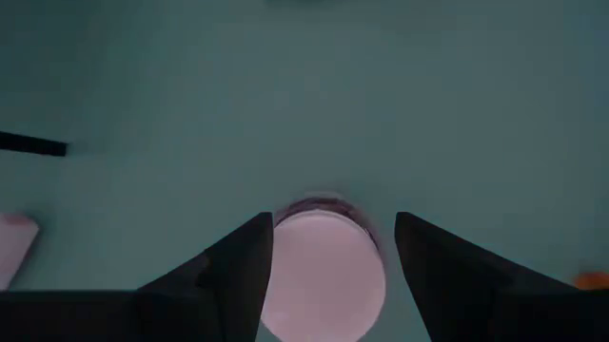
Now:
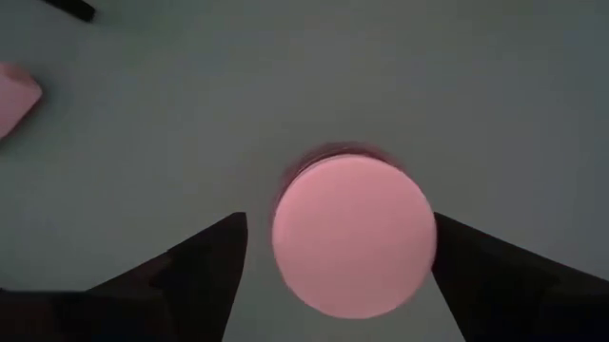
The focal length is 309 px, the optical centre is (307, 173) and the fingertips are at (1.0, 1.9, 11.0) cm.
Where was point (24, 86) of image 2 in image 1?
[22, 226]
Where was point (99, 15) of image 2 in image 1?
[70, 147]
